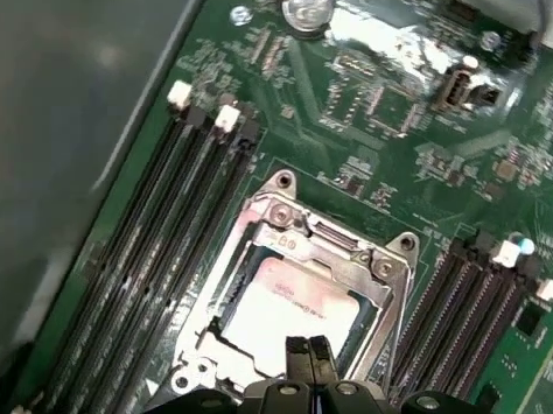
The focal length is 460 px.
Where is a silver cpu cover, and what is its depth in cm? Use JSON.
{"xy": [292, 273], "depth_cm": 18.1}
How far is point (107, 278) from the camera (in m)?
0.190
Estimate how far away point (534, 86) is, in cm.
18.4
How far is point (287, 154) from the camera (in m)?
0.189
